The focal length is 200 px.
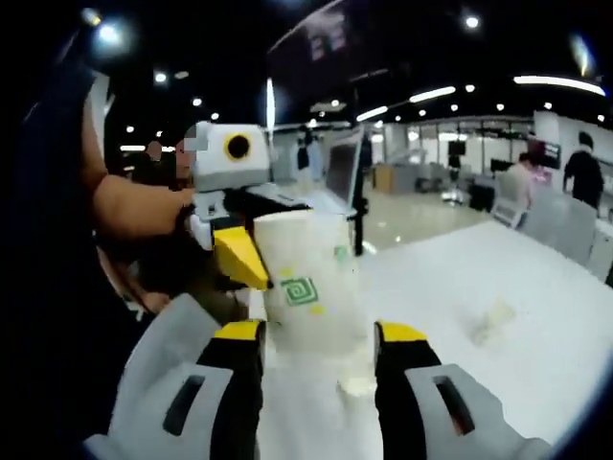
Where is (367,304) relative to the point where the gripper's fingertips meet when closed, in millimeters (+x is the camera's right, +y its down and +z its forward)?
(106, 109, 307)

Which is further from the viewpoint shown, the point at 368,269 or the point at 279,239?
the point at 368,269

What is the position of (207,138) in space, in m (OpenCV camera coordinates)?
(-0.100, -0.087, 0.153)

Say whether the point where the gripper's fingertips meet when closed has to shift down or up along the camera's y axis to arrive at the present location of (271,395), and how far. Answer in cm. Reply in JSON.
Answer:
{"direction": "down", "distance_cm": 20.1}

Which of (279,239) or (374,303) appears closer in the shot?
(279,239)

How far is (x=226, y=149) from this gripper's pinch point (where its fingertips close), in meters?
0.165

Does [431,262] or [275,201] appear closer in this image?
[275,201]

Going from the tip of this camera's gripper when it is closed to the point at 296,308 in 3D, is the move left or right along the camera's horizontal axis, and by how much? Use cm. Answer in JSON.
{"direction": "left", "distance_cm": 2.1}

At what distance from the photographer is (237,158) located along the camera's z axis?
172 millimetres

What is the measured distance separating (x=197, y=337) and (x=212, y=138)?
28.8 centimetres

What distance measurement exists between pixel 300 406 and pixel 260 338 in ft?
0.815

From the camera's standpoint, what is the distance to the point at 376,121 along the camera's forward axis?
523.4 cm

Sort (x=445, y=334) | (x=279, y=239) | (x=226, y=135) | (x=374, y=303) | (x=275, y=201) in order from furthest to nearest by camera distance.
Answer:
(x=374, y=303), (x=445, y=334), (x=275, y=201), (x=226, y=135), (x=279, y=239)

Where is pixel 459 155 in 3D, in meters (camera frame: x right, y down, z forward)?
(3.116, -1.674, 3.369)

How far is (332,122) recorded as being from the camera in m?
5.473

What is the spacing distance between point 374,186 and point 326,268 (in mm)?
5819

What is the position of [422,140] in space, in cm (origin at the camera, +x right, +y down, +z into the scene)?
(299.0, -258.3, 468.5)

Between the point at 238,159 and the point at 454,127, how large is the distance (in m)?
6.054

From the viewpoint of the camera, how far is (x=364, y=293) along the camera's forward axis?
0.471m

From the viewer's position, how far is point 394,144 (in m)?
5.238

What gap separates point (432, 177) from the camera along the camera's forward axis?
4.835m

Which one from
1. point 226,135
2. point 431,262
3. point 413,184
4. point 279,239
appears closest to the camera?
point 279,239

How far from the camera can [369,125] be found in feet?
17.681

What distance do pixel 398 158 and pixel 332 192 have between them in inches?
215.58

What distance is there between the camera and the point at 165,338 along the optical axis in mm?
196

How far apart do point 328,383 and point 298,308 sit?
26.2 centimetres

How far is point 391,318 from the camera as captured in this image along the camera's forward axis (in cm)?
37.9
